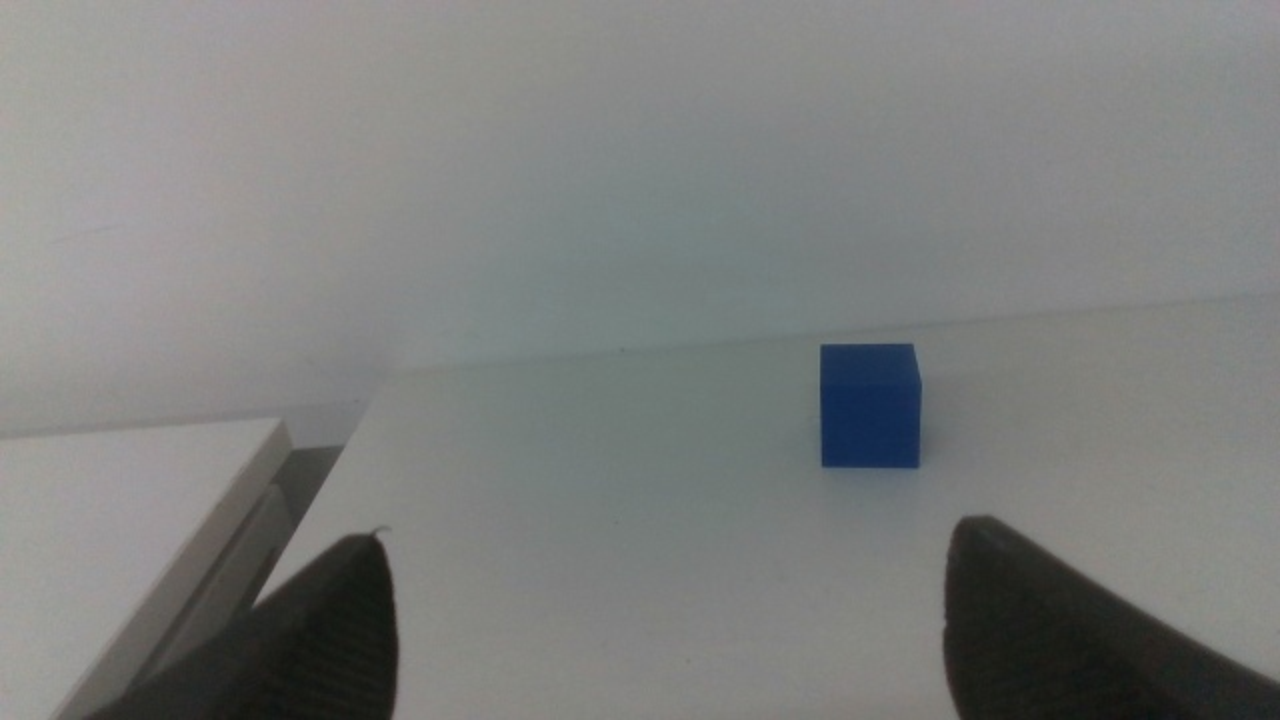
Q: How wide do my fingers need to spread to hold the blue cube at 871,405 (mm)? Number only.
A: 50
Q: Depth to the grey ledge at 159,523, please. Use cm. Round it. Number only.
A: 51
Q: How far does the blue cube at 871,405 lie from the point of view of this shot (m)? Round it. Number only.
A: 0.47
